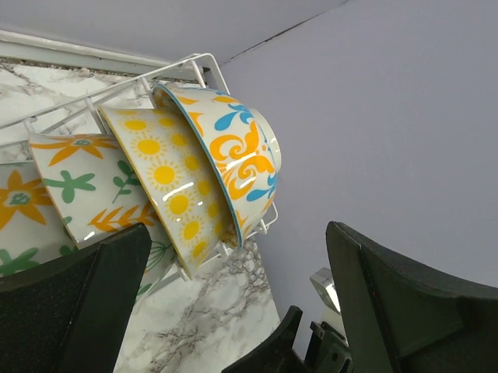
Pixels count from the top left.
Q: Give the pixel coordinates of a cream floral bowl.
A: x=82, y=183
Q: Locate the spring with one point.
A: can't see any spring
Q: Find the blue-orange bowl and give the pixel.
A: x=237, y=155
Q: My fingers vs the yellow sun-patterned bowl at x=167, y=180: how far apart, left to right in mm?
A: left by 34 mm
